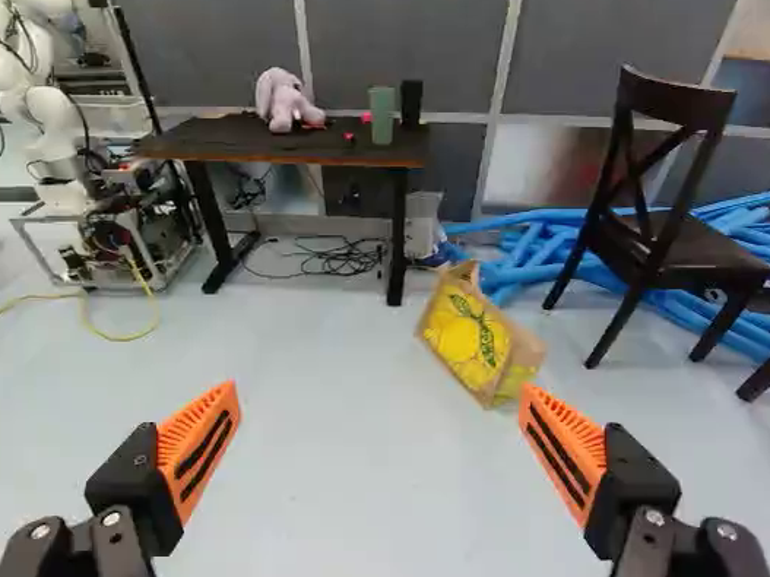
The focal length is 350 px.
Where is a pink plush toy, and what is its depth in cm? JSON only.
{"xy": [285, 97], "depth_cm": 134.3}
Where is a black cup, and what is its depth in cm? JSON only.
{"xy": [411, 100], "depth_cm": 130.9}
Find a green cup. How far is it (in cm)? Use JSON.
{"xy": [383, 114], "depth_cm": 117.4}
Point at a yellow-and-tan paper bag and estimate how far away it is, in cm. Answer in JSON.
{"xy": [479, 338], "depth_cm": 116.4}
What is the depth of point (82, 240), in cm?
154.5
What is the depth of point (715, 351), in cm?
135.9
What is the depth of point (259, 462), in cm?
102.0
